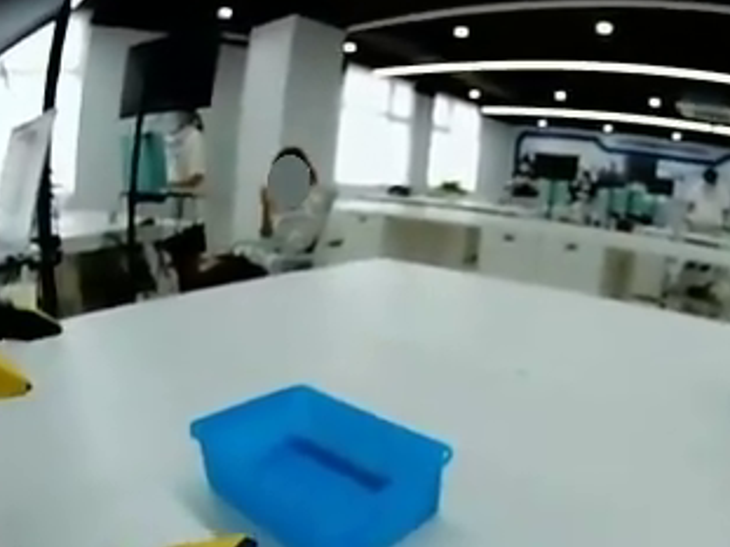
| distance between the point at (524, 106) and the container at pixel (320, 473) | 578 centimeters |
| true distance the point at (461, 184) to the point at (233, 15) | 315 centimeters |
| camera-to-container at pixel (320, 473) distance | 38 centimeters |
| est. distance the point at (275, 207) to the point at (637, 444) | 214 centimeters |
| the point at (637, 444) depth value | 41 centimeters |
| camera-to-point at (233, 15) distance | 426 centimeters |
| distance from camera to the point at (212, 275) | 249 centimeters |
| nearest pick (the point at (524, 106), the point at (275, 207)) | The point at (275, 207) |
